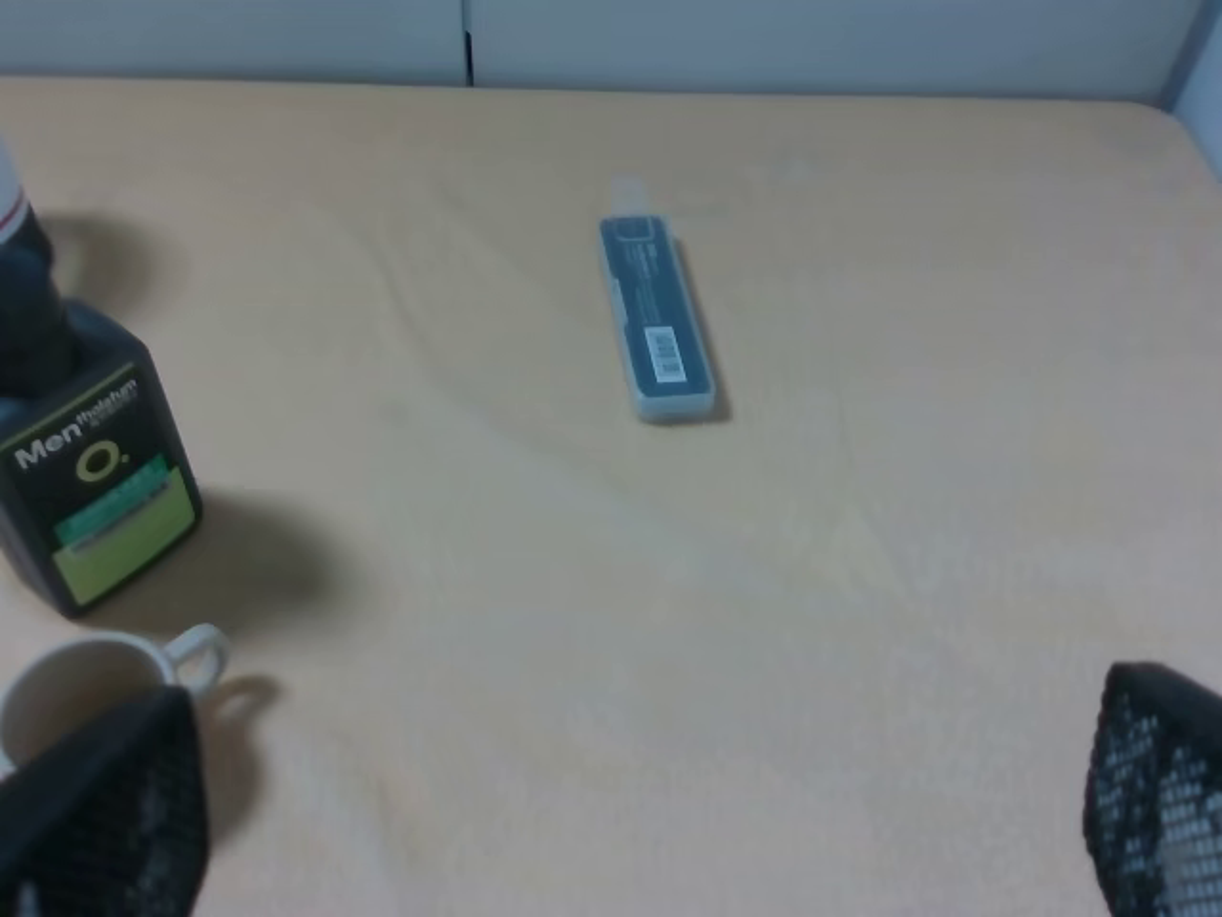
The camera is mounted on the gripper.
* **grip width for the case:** 4 cm
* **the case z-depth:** 52 cm
